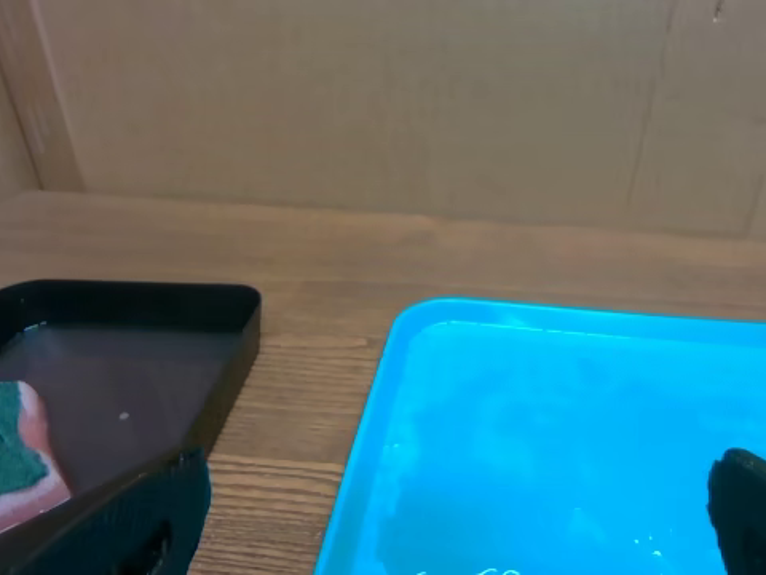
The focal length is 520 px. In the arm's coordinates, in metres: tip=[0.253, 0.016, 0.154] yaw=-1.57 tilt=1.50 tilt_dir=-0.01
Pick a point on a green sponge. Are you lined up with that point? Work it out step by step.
Green sponge: pixel (0, 468)
Where the gripper would land, going straight down: below the image
Offset right in the image ≈ -0.218 m
Offset up in the image ≈ 0.110 m
Image right, in the arm's axes = (cos(yaw), sin(yaw)) = (cos(-1.57), sin(-1.57)) = (0.001, -1.000)
Image up, in the arm's axes = (-sin(yaw), cos(yaw)) = (1.000, 0.001)
Move = offset right × image right + offset up × image up = -0.218 × (0.001, -1.000) + 0.110 × (1.000, 0.001) = (0.110, 0.218) m
New position = tip + move = (0.253, 0.016) + (0.110, 0.218) = (0.363, 0.234) m
Length of the move = √(0.110² + 0.218²) = 0.244 m
Lined up (within 0.02 m)? 0.244 ≥ 0.02, so no
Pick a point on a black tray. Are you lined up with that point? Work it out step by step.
Black tray: pixel (131, 352)
Where the gripper would land, going straight down: below the image
Offset right in the image ≈ -0.223 m
Offset up in the image ≈ 0.229 m
Image right, in the arm's axes = (cos(yaw), sin(yaw)) = (cos(-1.57), sin(-1.57)) = (0.001, -1.000)
Image up, in the arm's axes = (-sin(yaw), cos(yaw)) = (1.000, 0.001)
Move = offset right × image right + offset up × image up = -0.223 × (0.001, -1.000) + 0.229 × (1.000, 0.001) = (0.229, 0.223) m
New position = tip + move = (0.253, 0.016) + (0.229, 0.223) = (0.482, 0.239) m
Length of the move = √(0.229² + 0.223²) = 0.320 m
Lined up (within 0.02 m)? 0.320 ≥ 0.02, so no
